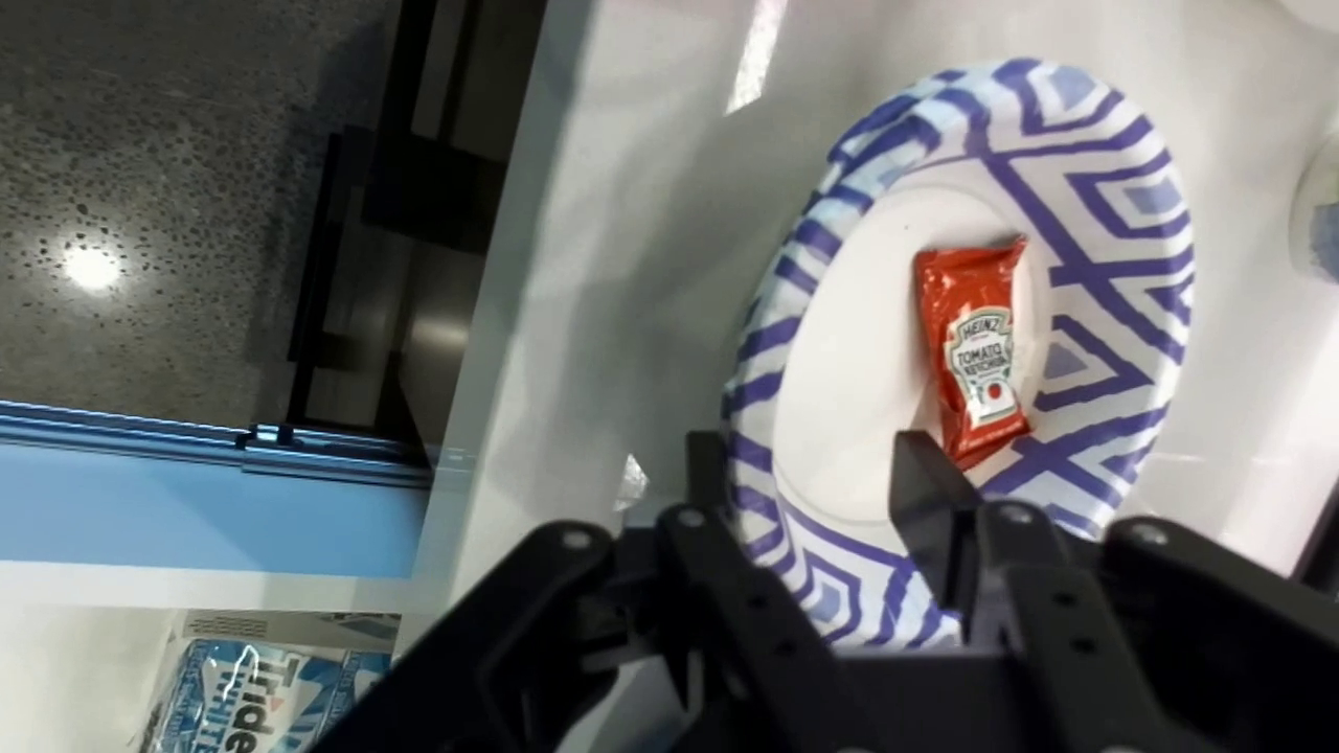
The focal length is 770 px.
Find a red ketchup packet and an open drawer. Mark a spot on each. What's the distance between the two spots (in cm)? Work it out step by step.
Red ketchup packet: pixel (973, 357), depth: about 21.2 cm
Open drawer: pixel (210, 506), depth: about 25.7 cm
Offset across the image: about 24.2 cm
Depth offset = 25.7 - 21.2 = 4.5 cm
Straight-line distance = sqrt(offset across the image^2 + depth offset^2) = sqrt(24.2^2 + 4.5^2) = 24.6 cm
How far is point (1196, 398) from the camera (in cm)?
28.9
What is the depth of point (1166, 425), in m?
0.286
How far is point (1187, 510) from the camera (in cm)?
30.7
